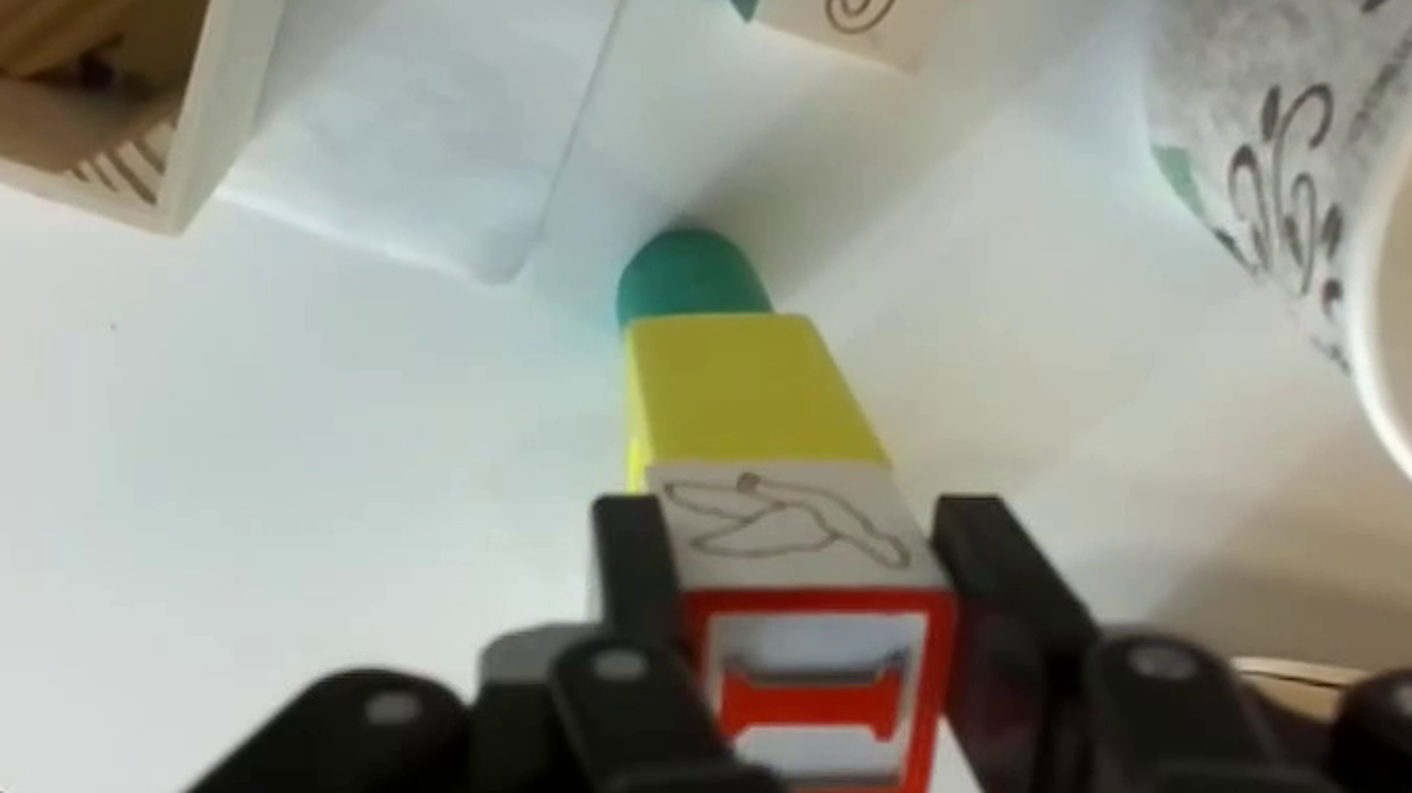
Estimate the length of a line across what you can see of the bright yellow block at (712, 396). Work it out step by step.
Physical span: about 3.0 cm
Edges: (631, 404), (845, 383)
Span in the image = sqrt((845 - 631)^2 + (404 - 383)^2) = 215 px
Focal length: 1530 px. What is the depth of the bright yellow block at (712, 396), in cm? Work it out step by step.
Distance = focal length * physical span / span in the image = 1530 * 3.0 / 215 = 21.3 cm
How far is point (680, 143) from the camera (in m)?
0.293
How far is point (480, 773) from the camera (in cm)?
12.0
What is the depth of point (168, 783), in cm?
35.4
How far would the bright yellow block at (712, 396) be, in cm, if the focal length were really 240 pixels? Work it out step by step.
Distance = focal length * physical span / span in the image = 240 * 3.0 / 215 = 3.3 cm
